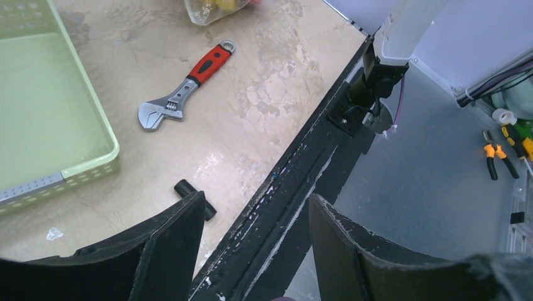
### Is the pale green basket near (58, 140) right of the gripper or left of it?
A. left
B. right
A.

